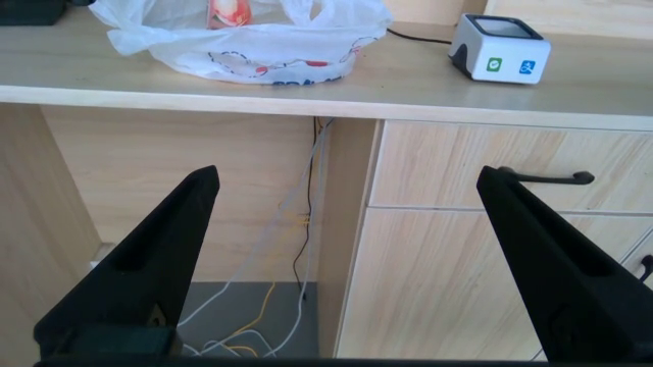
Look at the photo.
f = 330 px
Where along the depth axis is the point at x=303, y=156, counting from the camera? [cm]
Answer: Approximately 94.0 cm
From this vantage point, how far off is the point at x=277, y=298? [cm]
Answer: Approximately 121.7 cm
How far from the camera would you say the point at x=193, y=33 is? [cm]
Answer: Approximately 34.7 cm
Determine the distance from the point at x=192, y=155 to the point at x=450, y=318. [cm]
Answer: Approximately 76.9 cm
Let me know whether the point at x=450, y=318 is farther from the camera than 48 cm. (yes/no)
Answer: Yes
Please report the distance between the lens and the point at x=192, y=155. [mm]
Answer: Approximately 936 mm
